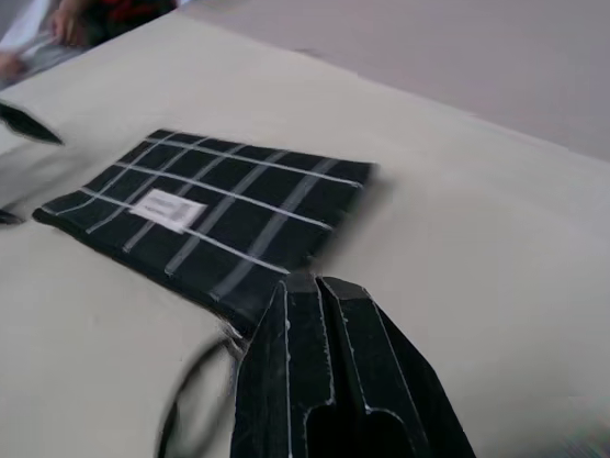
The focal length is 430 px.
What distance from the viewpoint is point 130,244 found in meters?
0.261

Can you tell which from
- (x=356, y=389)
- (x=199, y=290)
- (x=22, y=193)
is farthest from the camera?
(x=22, y=193)

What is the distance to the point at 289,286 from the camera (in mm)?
78

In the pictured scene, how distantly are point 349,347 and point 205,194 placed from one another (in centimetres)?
22.5

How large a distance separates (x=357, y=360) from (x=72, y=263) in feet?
0.882

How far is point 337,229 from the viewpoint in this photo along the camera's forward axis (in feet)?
0.740

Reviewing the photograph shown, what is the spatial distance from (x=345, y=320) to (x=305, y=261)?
0.468 feet

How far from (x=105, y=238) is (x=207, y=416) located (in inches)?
5.81

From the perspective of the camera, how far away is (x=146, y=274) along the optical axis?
24.6 centimetres

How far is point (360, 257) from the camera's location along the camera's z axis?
22.2cm

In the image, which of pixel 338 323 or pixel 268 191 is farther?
pixel 268 191

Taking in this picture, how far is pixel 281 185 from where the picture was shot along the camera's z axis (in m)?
0.261

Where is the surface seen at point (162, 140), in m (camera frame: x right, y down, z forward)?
(-0.115, -0.072, 0.347)

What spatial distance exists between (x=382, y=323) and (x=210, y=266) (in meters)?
0.169

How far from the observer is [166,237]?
0.257 metres

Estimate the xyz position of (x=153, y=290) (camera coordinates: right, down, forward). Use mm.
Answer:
(-87, 35, 244)

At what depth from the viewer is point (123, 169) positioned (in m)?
0.330

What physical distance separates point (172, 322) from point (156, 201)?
97 mm

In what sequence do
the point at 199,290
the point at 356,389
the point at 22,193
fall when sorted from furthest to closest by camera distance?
the point at 22,193, the point at 199,290, the point at 356,389

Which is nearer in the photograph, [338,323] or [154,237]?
[338,323]

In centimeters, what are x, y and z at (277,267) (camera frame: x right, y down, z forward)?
(-1.4, 1.9, 21.4)

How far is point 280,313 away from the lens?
2.85 inches
